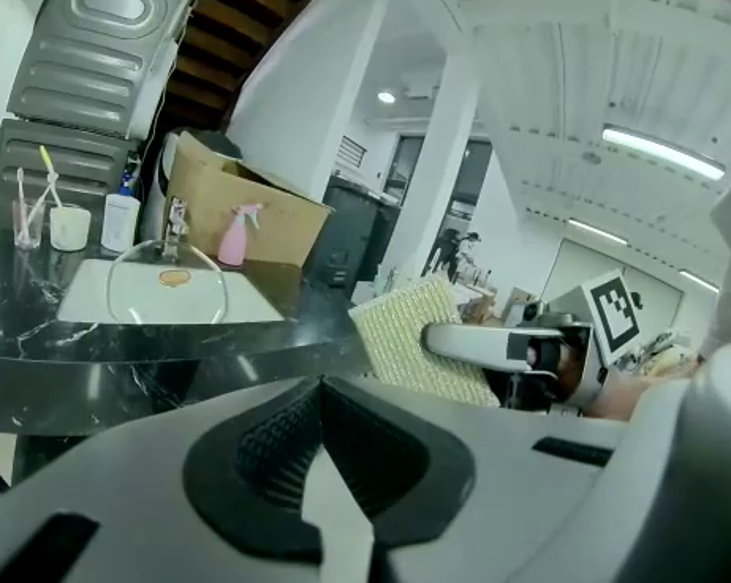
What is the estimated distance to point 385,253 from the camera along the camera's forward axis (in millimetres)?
1948

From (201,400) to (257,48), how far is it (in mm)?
2354

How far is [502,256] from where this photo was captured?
561.3 cm

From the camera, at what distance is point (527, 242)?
17.569 feet

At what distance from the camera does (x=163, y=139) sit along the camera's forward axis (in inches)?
41.89

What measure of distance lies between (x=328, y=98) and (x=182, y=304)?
1227 millimetres

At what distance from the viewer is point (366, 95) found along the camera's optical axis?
400.8 cm

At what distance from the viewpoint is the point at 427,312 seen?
19.9 cm

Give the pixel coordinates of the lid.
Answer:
(165,288)

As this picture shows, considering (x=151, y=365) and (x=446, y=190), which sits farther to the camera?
(x=446, y=190)

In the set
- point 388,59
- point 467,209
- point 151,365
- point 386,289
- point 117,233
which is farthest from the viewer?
point 467,209

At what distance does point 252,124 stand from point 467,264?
171.75 inches

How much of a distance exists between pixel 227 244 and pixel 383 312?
0.654 meters

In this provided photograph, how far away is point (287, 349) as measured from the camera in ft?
1.345

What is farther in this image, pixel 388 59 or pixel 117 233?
pixel 388 59

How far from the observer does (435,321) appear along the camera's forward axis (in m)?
0.196

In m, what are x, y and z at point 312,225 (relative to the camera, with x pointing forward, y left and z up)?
(0.907, 0.206, 0.265)

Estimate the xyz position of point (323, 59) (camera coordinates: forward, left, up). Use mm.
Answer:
(1035, 183, 1392)
